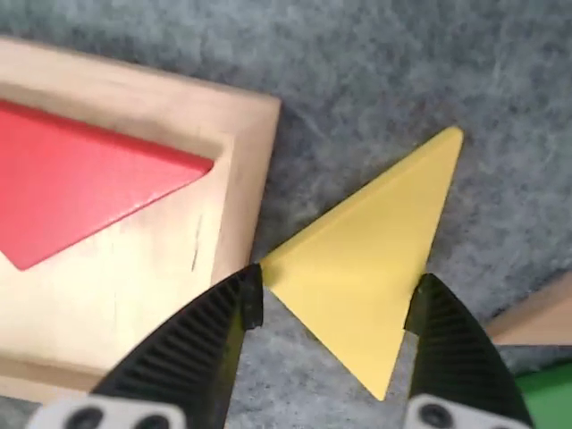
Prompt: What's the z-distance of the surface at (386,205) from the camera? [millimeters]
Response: 111 millimeters, roughly.

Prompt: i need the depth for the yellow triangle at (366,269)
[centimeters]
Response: Around 12.0 centimeters.

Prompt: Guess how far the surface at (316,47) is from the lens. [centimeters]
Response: It's about 10.4 centimeters away.

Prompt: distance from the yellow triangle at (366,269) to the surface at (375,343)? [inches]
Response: I get 1.1 inches.

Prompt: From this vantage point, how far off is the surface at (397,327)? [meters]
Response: Looks like 0.129 meters.

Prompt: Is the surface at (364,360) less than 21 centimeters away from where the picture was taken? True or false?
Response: true

